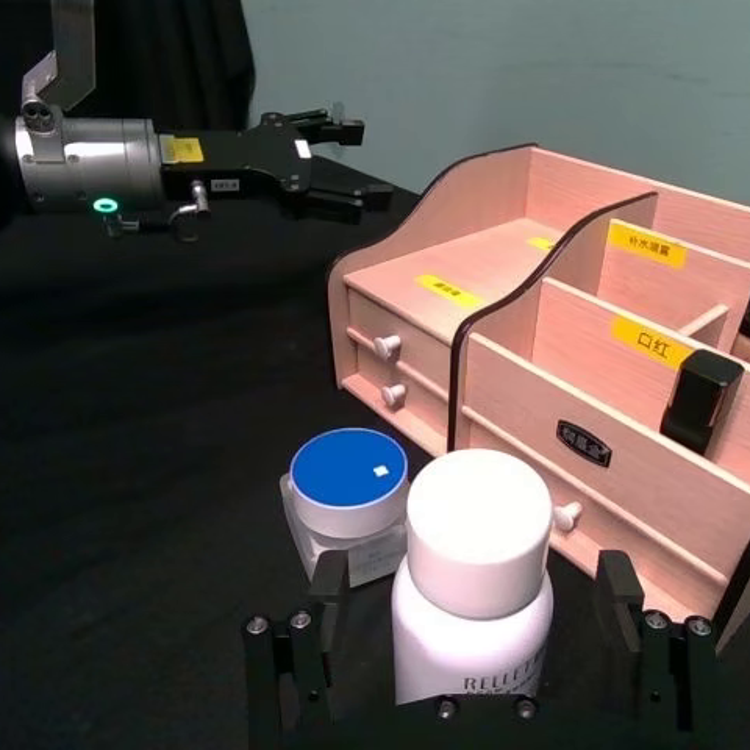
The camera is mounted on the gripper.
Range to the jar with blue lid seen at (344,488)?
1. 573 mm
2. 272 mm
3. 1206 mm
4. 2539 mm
2. 272 mm
